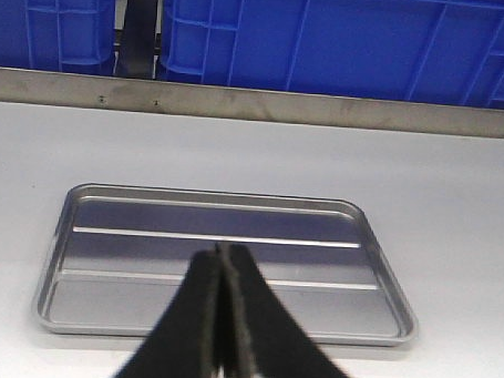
- the silver-grey tray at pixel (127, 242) left/right of gripper: Left.
- the silver-grey tray ahead of fingertips along the tool axis: 24.3 cm.
